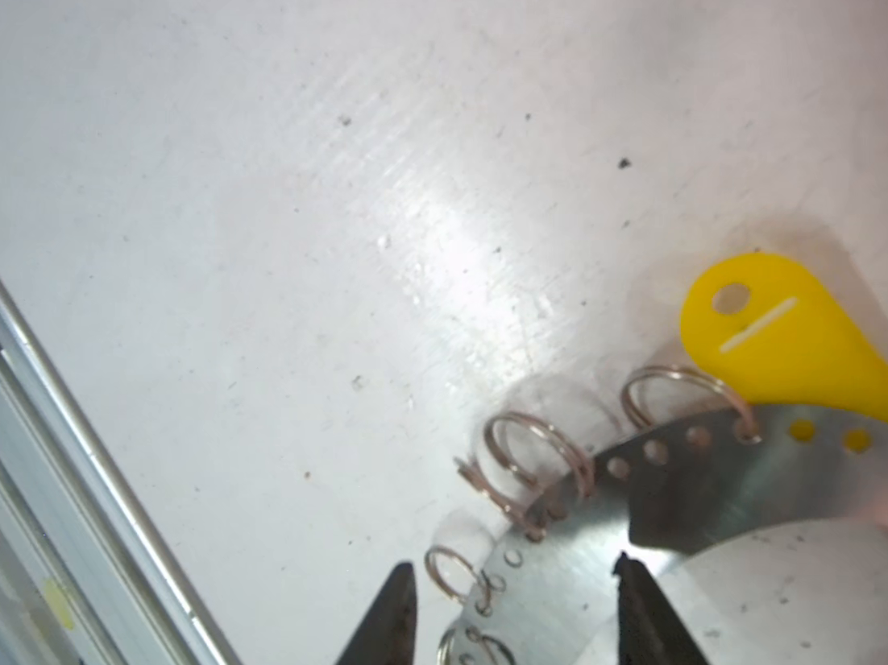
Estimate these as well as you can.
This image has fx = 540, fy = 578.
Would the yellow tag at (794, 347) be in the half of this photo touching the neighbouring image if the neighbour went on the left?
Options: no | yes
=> no
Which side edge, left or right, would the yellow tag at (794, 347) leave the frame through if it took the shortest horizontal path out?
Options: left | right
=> right
